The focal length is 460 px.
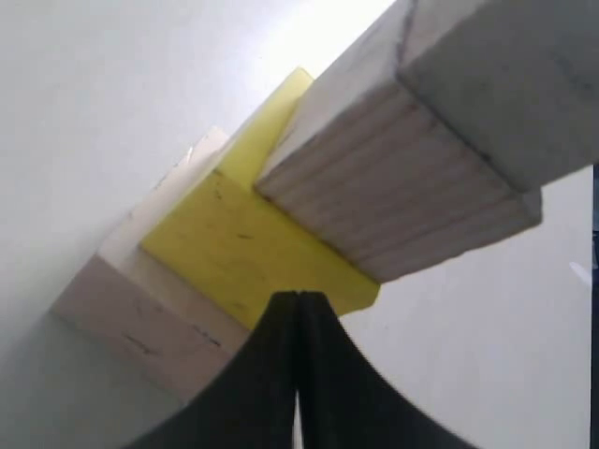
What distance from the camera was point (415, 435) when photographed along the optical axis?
6.1 cm

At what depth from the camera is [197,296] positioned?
0.533ft

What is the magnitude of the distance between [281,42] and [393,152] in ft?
1.003

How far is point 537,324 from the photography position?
0.437 m

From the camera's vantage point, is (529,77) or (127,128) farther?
(127,128)

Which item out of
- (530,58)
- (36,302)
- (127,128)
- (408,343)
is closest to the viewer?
(530,58)

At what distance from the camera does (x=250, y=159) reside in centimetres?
12.5

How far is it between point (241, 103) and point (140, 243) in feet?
0.615

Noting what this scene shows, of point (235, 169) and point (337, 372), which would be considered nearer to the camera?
point (337, 372)

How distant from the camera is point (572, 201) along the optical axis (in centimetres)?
59.7

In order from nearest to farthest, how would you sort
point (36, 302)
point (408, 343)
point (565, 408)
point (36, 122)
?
1. point (36, 302)
2. point (36, 122)
3. point (408, 343)
4. point (565, 408)

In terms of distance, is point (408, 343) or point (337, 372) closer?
point (337, 372)

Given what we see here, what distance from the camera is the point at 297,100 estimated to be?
149 millimetres

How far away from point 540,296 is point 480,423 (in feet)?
0.570

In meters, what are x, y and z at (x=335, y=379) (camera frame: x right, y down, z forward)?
(0.006, 0.029, 0.077)

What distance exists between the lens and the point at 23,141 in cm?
22.9

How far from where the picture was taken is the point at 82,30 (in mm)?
273

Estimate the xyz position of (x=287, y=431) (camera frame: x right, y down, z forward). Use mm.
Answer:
(-1, 30, 61)

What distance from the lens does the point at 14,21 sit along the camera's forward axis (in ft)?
0.821

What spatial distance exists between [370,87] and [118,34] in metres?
0.244

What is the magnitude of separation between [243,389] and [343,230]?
0.185 ft

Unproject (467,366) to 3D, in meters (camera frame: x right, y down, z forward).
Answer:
(0.130, 0.125, 0.357)

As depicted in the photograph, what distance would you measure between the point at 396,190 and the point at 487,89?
3.0cm
